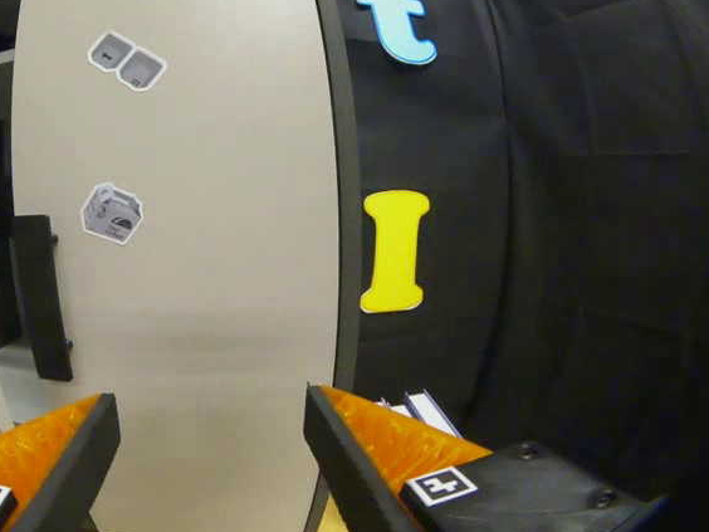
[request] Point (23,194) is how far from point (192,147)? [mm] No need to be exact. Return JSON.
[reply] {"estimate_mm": 128}
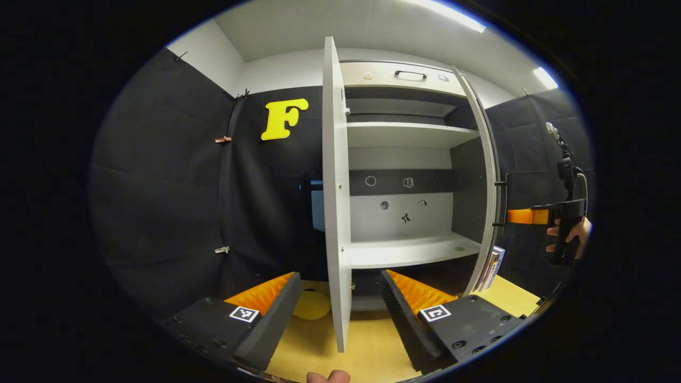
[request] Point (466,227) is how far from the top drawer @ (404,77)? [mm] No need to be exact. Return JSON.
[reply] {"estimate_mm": 710}
